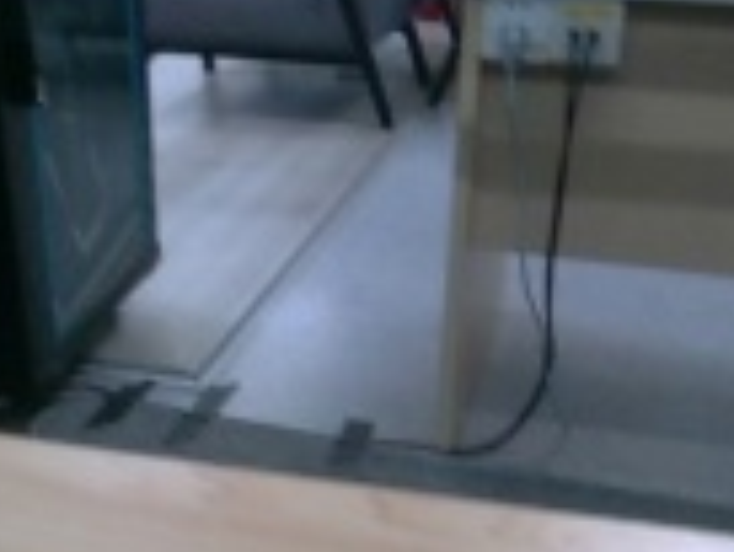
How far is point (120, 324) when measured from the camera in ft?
7.07

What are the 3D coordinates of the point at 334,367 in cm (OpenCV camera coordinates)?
(-6.0, 16.2, 203.3)

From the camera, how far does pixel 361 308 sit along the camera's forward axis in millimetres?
2260

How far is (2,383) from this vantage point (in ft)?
5.46

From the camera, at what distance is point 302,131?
340.1 cm

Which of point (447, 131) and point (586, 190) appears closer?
point (586, 190)

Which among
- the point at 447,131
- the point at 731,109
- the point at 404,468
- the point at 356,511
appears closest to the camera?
the point at 356,511

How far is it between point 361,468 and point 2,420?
0.55 meters

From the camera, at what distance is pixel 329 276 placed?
2404 mm

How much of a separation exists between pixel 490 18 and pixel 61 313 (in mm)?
824

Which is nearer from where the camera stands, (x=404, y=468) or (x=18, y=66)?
(x=18, y=66)

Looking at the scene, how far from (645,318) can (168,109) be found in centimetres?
183.6

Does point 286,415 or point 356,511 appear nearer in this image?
point 356,511

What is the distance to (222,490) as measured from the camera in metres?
0.49

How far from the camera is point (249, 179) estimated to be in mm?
2980

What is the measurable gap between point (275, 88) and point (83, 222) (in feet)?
6.48

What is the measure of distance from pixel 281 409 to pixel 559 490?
0.47 metres

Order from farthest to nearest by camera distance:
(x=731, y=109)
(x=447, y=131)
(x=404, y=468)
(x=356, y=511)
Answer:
(x=447, y=131) > (x=404, y=468) > (x=731, y=109) > (x=356, y=511)

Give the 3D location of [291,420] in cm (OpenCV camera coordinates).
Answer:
(-12.3, 23.4, 185.5)

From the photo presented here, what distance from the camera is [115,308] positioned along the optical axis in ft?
6.85

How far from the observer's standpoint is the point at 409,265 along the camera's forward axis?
8.127ft

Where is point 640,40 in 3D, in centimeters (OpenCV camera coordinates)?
(33.1, -28.5, 150.2)

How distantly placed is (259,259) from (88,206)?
0.59m
